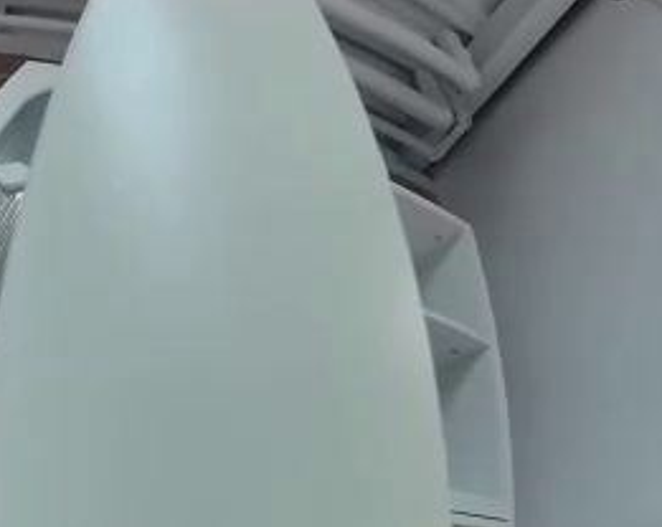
Okay, how far behind the spot at (x=178, y=358) does the spot at (x=325, y=277) sit? Use a full sentence. Answer: The camera's distance to the spot at (x=325, y=277) is greater than its distance to the spot at (x=178, y=358) by 0.021 metres.
Need to know the nearer one: the spot at (x=500, y=133) or the spot at (x=506, y=497). Use a full sentence. Answer: The spot at (x=500, y=133) and the spot at (x=506, y=497) differ in depth, and the closer of them is the spot at (x=506, y=497).
Does the spot at (x=318, y=198) or the spot at (x=145, y=457) sit farther from the camera? Use a full sentence. Answer: Of the spot at (x=318, y=198) and the spot at (x=145, y=457), the camera is farther from the spot at (x=318, y=198).
The spot at (x=178, y=358) and the spot at (x=325, y=277): distance? Reply in plain English. Answer: Straight-line distance, the spot at (x=178, y=358) to the spot at (x=325, y=277): 0.034 metres.
Distance of the spot at (x=341, y=295) from the lens? Use a full sentence. Answer: From where the picture was taken, the spot at (x=341, y=295) is about 0.079 metres away.
